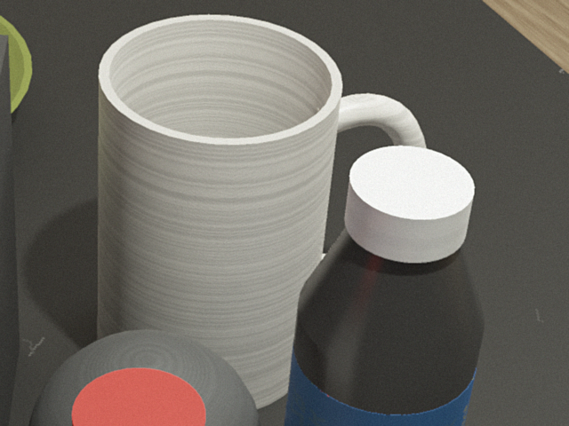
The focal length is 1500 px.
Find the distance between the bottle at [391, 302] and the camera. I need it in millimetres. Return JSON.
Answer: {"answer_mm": 361}
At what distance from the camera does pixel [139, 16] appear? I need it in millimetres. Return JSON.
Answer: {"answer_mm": 682}
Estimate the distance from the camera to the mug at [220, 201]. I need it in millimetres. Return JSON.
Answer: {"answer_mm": 430}
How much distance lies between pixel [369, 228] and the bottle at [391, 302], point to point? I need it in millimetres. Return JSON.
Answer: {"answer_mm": 20}
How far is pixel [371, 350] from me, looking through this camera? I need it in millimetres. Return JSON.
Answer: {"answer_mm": 365}
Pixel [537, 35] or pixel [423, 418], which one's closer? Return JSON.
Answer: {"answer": "pixel [423, 418]"}
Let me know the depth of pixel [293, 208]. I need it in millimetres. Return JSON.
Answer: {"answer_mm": 442}
